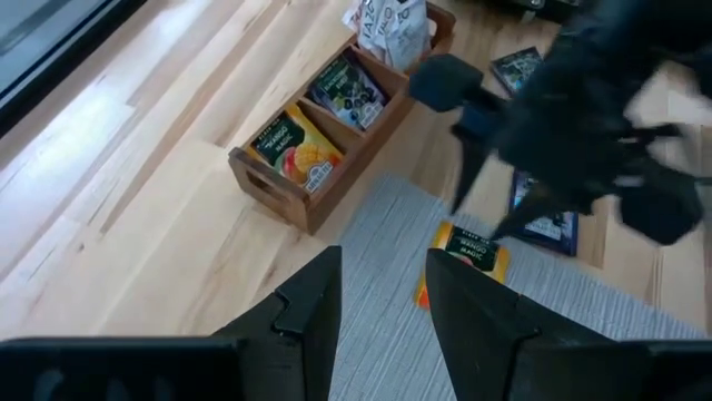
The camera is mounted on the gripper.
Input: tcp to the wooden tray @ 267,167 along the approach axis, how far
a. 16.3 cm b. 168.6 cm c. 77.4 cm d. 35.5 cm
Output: a
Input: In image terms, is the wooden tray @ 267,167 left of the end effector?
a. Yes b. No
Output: a
